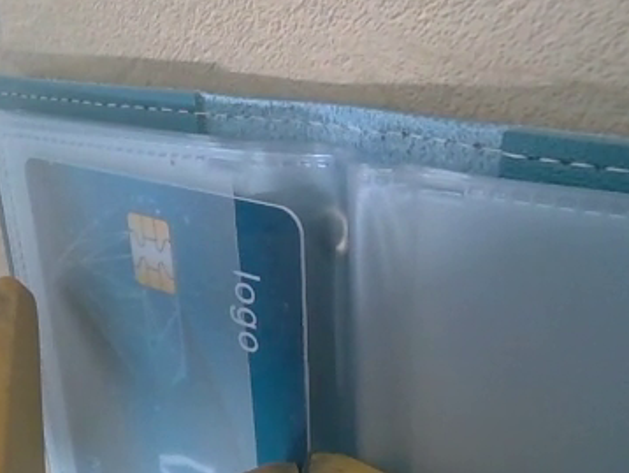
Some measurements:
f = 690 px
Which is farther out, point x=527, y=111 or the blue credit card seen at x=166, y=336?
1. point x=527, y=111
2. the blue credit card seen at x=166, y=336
2. the blue credit card seen at x=166, y=336
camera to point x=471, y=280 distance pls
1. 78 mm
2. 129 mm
1. 78 mm
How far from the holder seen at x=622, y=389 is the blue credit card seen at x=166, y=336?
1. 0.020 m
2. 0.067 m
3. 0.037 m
2. 0.067 m
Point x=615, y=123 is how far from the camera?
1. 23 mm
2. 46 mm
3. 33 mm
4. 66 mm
4. 66 mm
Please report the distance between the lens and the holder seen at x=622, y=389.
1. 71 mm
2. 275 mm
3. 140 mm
1. 71 mm
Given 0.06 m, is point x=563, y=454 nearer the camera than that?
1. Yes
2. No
2. No
